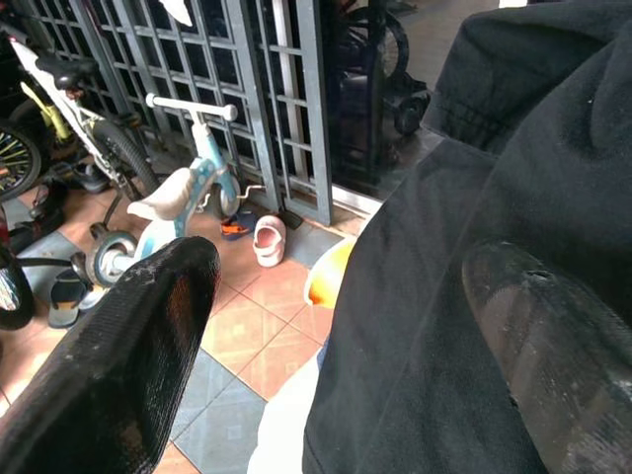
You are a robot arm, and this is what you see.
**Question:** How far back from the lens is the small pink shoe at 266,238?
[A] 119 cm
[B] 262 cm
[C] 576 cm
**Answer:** A

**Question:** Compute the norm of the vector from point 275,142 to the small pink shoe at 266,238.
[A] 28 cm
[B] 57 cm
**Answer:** A

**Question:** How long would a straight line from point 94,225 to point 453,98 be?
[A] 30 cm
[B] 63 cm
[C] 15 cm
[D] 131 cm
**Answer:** D

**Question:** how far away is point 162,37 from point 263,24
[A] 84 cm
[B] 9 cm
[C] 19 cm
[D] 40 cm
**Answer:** D

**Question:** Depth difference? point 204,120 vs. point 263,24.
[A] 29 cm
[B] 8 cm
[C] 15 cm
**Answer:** C

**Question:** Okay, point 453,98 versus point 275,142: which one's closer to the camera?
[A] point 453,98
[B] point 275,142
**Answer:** A

